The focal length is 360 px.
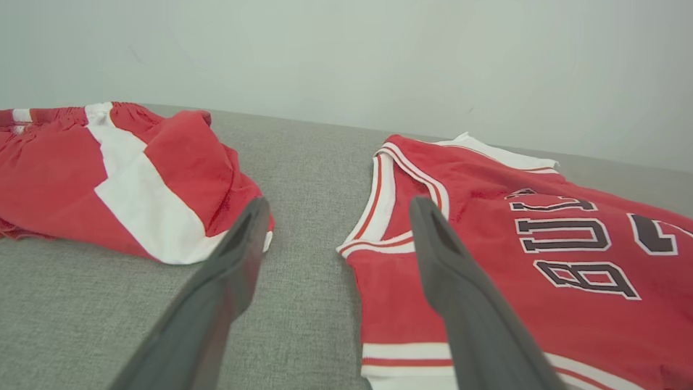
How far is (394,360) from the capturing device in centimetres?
18.2

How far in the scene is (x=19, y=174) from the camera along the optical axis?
23.8 centimetres

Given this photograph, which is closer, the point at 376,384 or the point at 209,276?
the point at 209,276

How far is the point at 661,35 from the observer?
0.561m

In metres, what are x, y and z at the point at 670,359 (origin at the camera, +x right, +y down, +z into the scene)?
(0.185, 0.094, 0.202)

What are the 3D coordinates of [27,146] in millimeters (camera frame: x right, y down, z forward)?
(-257, -38, 267)

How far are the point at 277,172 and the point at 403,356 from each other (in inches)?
7.50

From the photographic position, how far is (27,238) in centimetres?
22.2

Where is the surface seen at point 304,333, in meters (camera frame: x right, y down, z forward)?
(-0.023, 0.076, 0.197)

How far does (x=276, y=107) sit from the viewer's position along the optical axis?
1.970ft

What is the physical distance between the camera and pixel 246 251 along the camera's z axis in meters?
0.085

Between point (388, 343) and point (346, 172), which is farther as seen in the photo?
point (346, 172)

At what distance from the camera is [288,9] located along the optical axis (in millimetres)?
521

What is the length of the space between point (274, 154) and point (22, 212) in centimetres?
19.7

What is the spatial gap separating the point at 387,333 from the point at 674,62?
73.6 cm

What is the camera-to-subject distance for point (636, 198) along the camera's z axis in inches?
14.98

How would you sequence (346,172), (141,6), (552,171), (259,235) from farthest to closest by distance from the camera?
(141,6), (552,171), (346,172), (259,235)

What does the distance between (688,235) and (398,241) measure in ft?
0.640

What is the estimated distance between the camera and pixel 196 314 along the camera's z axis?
7.0 cm

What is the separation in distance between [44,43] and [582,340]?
30.60 inches

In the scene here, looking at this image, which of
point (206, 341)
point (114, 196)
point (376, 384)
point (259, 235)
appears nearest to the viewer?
point (206, 341)

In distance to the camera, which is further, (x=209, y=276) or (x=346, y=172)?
(x=346, y=172)

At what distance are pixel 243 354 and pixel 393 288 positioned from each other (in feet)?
0.292
